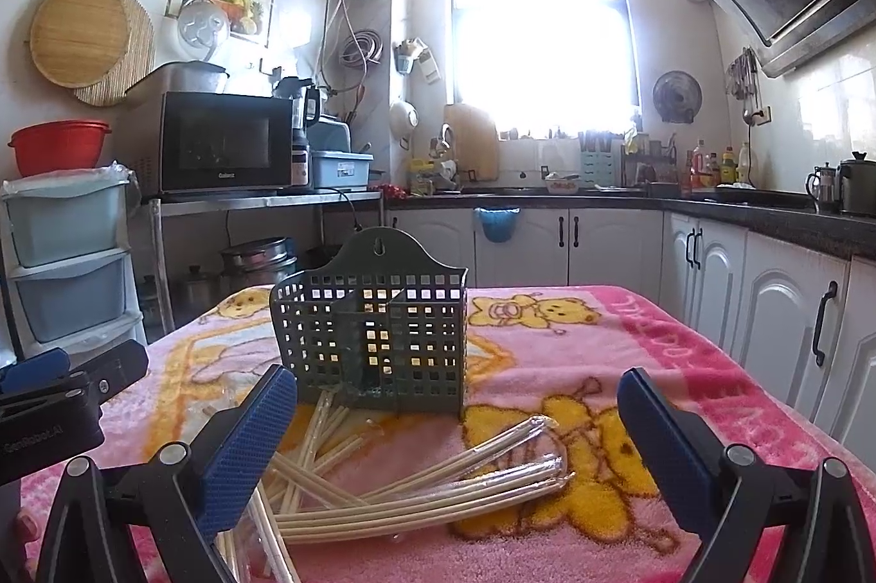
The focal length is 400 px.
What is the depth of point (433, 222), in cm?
177.2
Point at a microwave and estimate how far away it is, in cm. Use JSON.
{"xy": [184, 142], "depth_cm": 77.0}
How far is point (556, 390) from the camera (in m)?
0.363
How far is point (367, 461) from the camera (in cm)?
26.4
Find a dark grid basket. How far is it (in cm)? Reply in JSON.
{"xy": [370, 327], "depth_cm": 32.4}
